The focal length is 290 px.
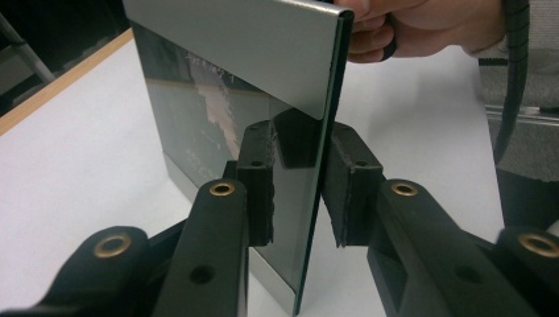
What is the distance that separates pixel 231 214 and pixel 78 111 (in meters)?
0.374

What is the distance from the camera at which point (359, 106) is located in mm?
279

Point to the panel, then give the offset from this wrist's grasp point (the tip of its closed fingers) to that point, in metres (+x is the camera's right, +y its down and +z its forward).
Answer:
(264, 85), offset (-0.015, -0.031, -0.016)

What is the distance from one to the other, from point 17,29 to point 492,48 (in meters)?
1.857

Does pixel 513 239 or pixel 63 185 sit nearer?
pixel 513 239

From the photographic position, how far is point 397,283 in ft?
0.224

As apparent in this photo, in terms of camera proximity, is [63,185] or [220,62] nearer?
[220,62]

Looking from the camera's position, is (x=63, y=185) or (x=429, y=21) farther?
(x=63, y=185)

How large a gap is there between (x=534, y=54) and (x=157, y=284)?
0.886 ft

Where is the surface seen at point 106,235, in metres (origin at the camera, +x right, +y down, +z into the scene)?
(-0.037, 0.017, 0.062)

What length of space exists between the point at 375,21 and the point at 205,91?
0.114 metres

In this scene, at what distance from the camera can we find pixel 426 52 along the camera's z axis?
0.201 metres

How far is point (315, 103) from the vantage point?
0.272 ft

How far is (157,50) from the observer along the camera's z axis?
17.0 centimetres

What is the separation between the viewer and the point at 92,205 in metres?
0.240

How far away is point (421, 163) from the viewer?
221mm

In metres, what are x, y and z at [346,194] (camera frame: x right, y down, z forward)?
(0.019, 0.010, 0.080)

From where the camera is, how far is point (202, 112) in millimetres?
157
